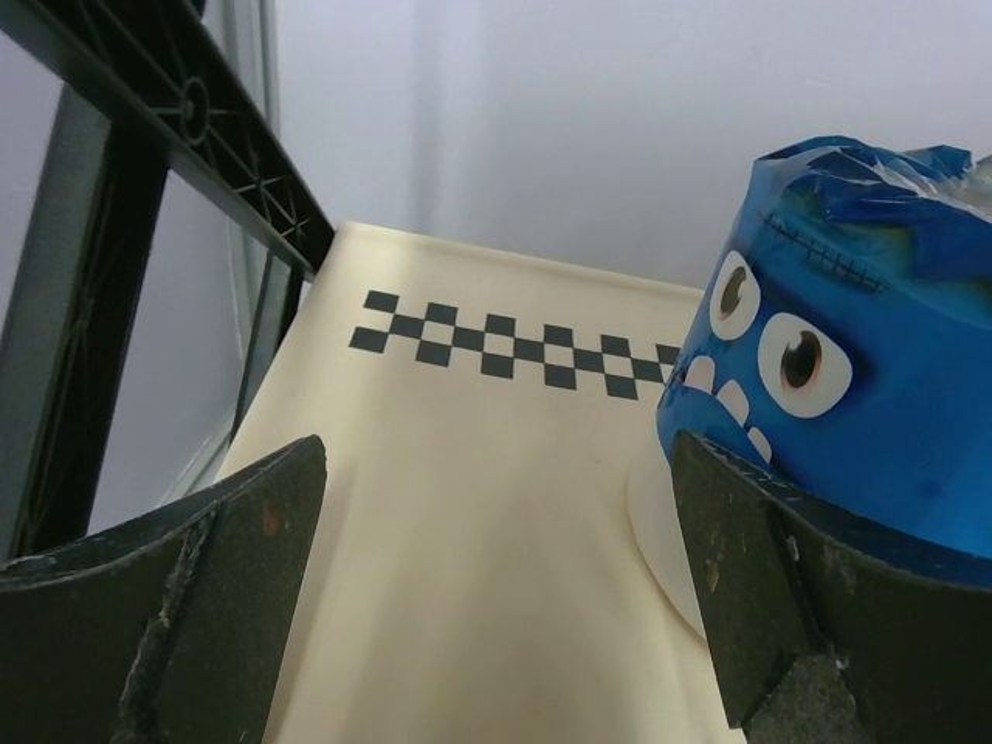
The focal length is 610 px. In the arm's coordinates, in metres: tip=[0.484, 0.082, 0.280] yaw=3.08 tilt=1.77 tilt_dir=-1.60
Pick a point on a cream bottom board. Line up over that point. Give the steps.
Cream bottom board: at (484, 603)
Going straight down, the gripper lands at: (476, 536)
Error right in the picture ≈ 0.003 m
Error up in the picture ≈ -0.021 m
Picture right, in the arm's axes = (cos(yaw), sin(yaw)) = (cos(3.08), sin(3.08)) = (-0.998, 0.062)
Picture up, in the arm's axes = (-sin(yaw), cos(yaw)) = (-0.062, -0.998)
Move = error right × picture right + error up × picture up = 0.003 × (-0.998, 0.062) + (-0.021) × (-0.062, -0.998) = (-0.002, 0.021) m
Target = tip + move = (0.484, 0.082) + (-0.002, 0.021) = (0.482, 0.103) m
Length of the move = √((-0.002)² + 0.021²) = 0.021 m
Lined up to begin with (within 0.02 m)? 0.021 ≥ 0.02, so no
